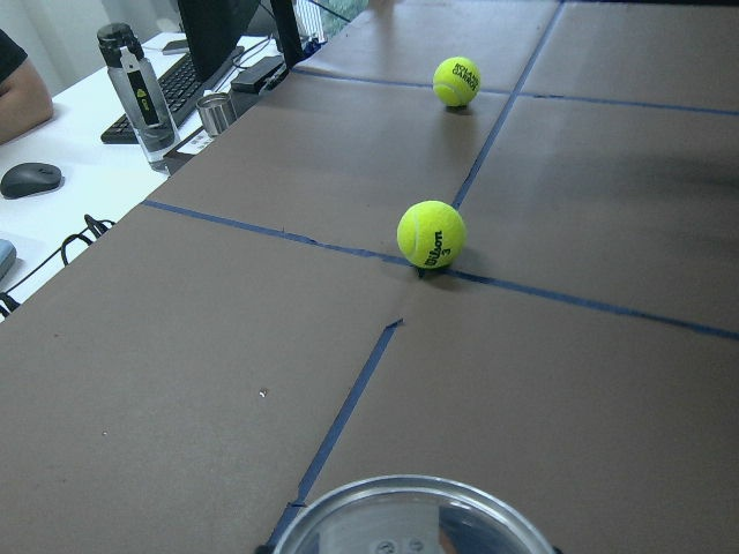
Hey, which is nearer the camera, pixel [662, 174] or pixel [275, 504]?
pixel [275, 504]
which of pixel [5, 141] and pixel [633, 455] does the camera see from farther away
pixel [5, 141]
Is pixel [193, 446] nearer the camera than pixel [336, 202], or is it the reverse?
pixel [193, 446]
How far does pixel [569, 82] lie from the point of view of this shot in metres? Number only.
0.825
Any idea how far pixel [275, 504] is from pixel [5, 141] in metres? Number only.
1.101
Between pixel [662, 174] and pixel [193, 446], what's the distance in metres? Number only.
0.586
